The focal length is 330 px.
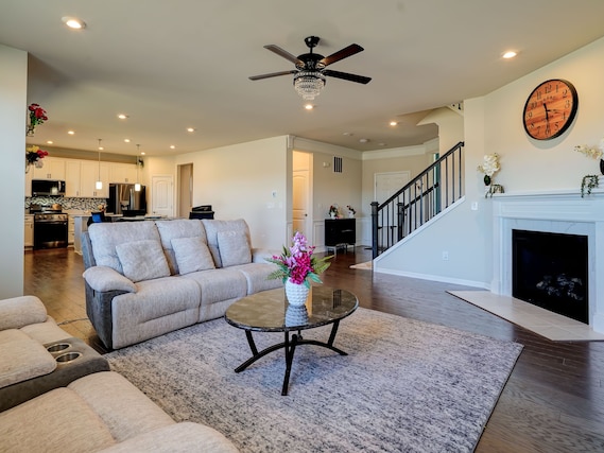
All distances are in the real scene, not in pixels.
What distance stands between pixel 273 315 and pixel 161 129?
5.90 metres

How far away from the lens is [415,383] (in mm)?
2213

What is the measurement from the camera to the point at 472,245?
16.2ft

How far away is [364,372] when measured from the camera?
92.4 inches

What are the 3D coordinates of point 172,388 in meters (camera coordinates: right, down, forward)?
(-0.84, 1.05, 2.13)

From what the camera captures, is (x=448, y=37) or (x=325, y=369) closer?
(x=325, y=369)

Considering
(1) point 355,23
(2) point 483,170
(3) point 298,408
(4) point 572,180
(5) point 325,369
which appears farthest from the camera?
(2) point 483,170

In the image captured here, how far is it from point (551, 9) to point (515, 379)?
2862 millimetres

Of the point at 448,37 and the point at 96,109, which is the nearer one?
the point at 448,37

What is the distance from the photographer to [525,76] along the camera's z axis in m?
4.06

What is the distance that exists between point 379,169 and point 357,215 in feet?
4.87

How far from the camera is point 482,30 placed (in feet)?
9.80

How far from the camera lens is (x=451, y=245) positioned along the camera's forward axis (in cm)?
518

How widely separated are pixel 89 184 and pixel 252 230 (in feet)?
17.1

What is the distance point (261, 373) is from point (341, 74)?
2.61m

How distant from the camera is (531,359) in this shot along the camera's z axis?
2.60 m

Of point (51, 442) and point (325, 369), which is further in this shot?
point (325, 369)

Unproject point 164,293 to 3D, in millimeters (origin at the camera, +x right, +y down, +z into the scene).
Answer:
(-1224, 592, 2929)

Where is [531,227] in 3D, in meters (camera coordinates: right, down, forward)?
(2.77, 0.01, 4.07)

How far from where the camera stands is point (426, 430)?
1750 millimetres

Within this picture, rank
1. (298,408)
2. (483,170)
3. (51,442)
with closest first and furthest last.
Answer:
(51,442)
(298,408)
(483,170)

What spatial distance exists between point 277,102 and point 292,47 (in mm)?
1664

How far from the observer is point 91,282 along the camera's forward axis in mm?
2717
